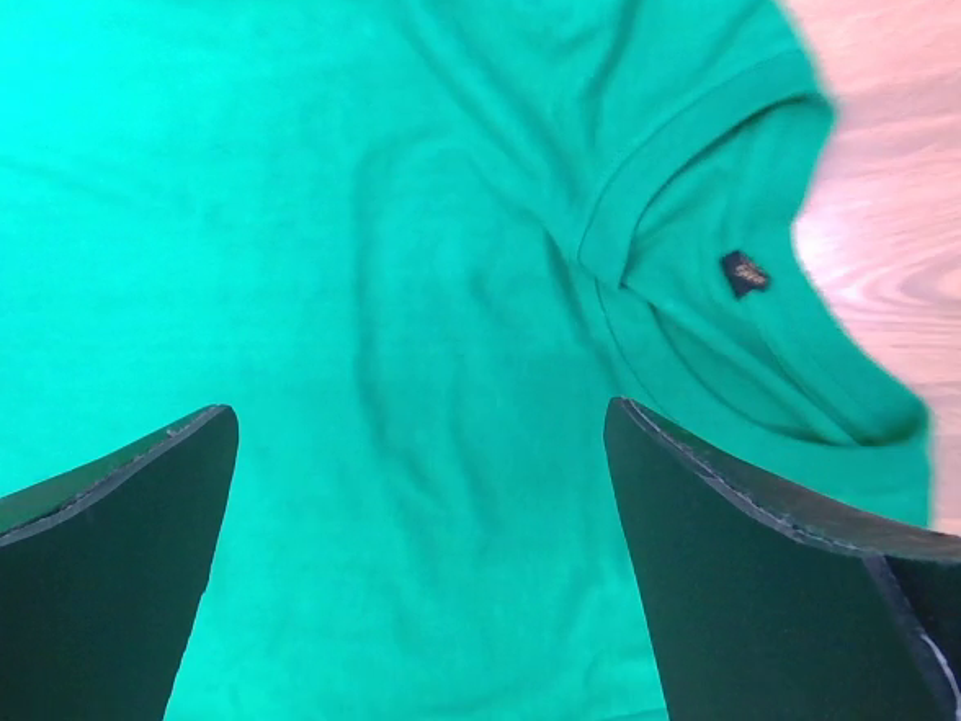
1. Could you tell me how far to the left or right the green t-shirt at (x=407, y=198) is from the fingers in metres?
Left 0.009 m
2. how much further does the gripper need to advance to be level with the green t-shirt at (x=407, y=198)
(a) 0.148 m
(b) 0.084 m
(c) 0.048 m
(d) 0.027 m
a
